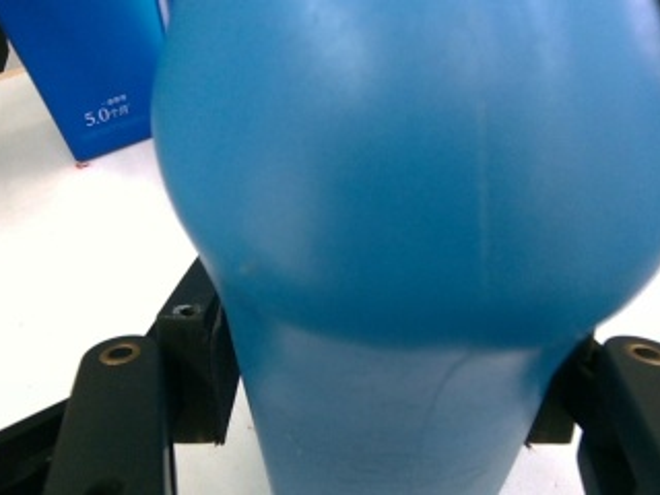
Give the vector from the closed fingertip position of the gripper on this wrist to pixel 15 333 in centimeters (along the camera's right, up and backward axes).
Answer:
(-16.9, -3.8, -11.4)

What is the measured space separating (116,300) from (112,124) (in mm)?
157

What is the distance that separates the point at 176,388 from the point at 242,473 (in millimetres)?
118

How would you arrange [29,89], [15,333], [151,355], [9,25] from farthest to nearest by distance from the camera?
[29,89] > [9,25] > [15,333] > [151,355]

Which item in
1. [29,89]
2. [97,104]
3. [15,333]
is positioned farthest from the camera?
[29,89]

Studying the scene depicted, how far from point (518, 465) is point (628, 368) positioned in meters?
0.126

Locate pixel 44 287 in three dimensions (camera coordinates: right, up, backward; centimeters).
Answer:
(-16.3, -2.3, -24.8)

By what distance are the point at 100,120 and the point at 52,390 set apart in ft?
0.665

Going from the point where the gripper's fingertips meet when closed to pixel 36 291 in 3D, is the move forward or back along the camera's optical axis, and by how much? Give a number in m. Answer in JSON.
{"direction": "forward", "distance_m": 0.134}

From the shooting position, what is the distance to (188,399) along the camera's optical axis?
0.076 meters

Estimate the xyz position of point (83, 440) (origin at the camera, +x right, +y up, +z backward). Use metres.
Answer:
(-0.028, -0.022, -0.050)

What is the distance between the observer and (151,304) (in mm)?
235

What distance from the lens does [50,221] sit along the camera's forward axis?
0.289 m

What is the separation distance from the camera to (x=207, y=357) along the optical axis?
7.3 centimetres

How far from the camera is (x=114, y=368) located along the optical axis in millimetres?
65

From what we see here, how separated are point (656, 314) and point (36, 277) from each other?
12.86 inches

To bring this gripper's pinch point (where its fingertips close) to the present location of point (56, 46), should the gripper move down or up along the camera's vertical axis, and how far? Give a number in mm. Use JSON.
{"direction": "up", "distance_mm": 136}

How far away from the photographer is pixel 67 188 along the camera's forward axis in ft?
1.027

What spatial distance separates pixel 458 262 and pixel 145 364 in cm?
4.9

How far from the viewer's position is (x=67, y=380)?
20.6 cm

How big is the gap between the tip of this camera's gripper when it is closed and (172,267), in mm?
170

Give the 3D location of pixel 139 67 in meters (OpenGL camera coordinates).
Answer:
(-0.137, 0.129, -0.314)

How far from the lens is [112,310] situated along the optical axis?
234 mm

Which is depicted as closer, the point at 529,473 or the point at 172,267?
the point at 529,473

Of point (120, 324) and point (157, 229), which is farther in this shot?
point (157, 229)

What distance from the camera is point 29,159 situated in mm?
342

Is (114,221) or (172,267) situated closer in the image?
(172,267)
